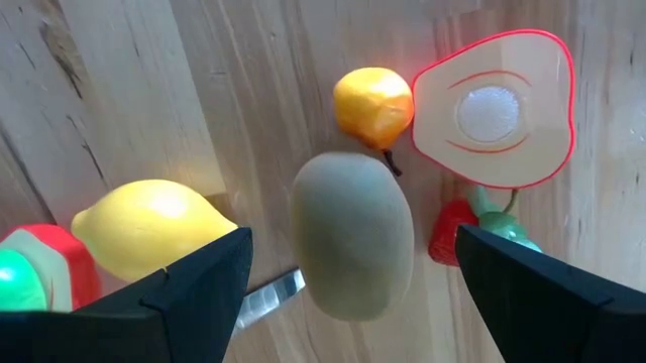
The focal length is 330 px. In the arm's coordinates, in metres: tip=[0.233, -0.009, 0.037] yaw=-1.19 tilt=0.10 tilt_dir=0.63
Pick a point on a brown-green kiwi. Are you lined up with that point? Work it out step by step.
Brown-green kiwi: at (353, 238)
Spot straight below the gripper: (361, 236)
Error right in the picture ≈ -0.002 m
Error up in the picture ≈ 0.000 m
Picture right, in the arm's axes = (cos(yaw), sin(yaw)) = (cos(-1.19), sin(-1.19)) = (0.372, -0.928)
Picture up, in the arm's axes = (-sin(yaw), cos(yaw)) = (0.928, 0.372)
Move = error right × picture right + error up × picture up = -0.002 × (0.372, -0.928) + 0.000 × (0.928, 0.372) = (-0.001, 0.002) m
Goal = tip + move = (0.233, -0.009) + (-0.001, 0.002) = (0.232, -0.007) m
Length of the move = √((-0.001)² + 0.002²) = 0.002 m
Lined up (within 0.02 m)? 0.002 < 0.02, so yes
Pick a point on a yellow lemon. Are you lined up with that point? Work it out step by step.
Yellow lemon: at (153, 221)
Spot straight below the gripper: (361, 236)
Error right in the picture ≈ -0.078 m
Error up in the picture ≈ -0.001 m
Picture right, in the arm's axes = (cos(yaw), sin(yaw)) = (cos(-1.19), sin(-1.19)) = (0.372, -0.928)
Picture up, in the arm's axes = (-sin(yaw), cos(yaw)) = (0.928, 0.372)
Move = error right × picture right + error up × picture up = -0.078 × (0.372, -0.928) + (-0.001) × (0.928, 0.372) = (-0.030, 0.072) m
Goal = tip + move = (0.233, -0.009) + (-0.030, 0.072) = (0.203, 0.063) m
Length of the move = √((-0.030)² + 0.072²) = 0.078 m
Lined up (within 0.02 m)? 0.078 ≥ 0.02, so no
